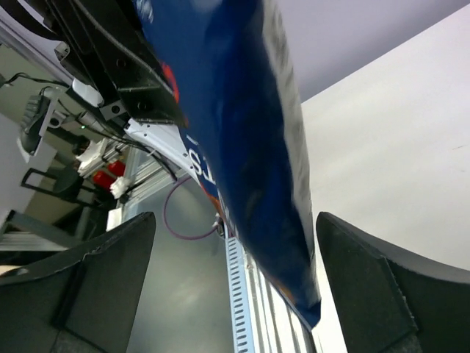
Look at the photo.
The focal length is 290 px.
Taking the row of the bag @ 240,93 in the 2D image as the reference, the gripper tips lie below it.
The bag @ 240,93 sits 84 mm from the gripper's fingertips.
